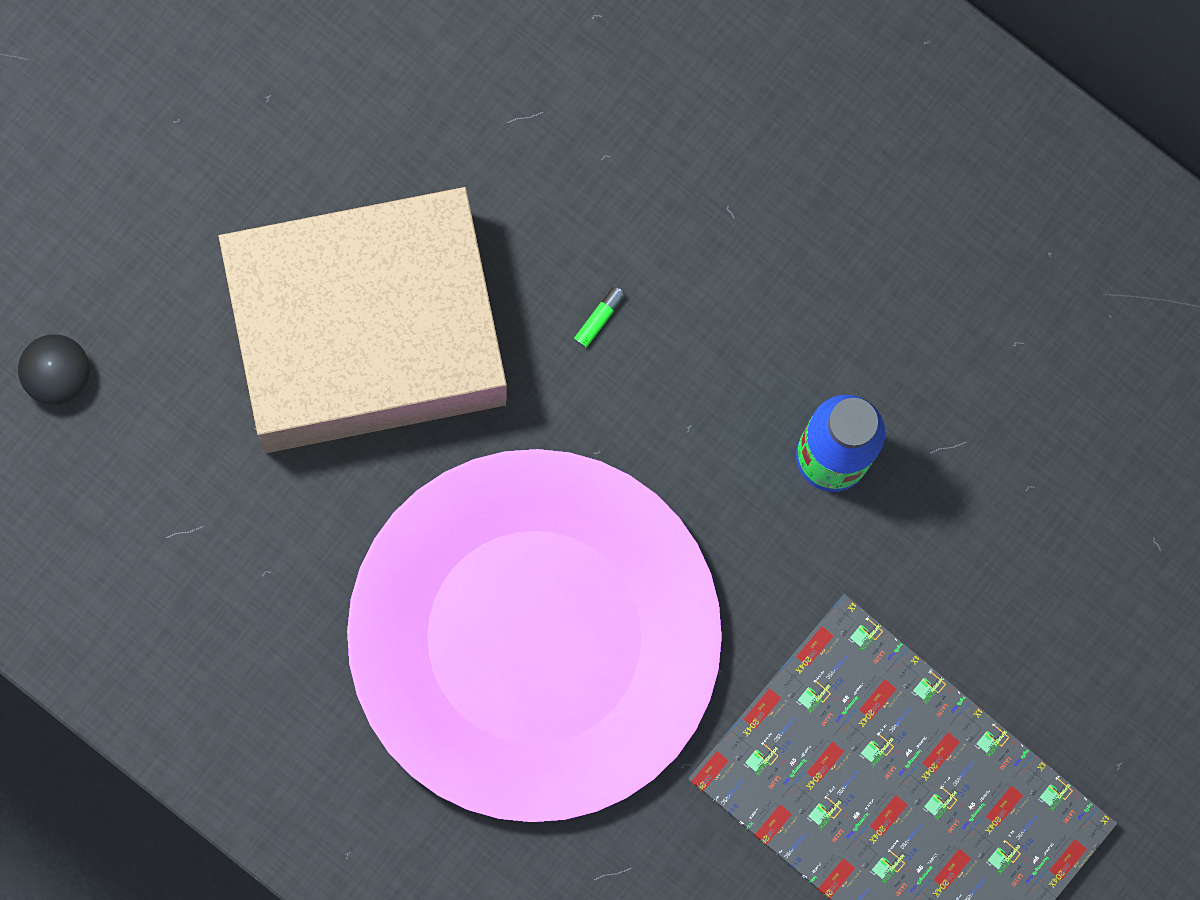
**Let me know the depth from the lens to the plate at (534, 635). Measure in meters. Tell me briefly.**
Close to 2.34 m.

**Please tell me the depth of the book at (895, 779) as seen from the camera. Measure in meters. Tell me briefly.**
Somewhere near 2.32 m.

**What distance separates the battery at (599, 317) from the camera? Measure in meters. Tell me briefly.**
The battery at (599, 317) sits about 2.37 m away.

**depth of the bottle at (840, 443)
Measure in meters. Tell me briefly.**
That's 2.24 m.

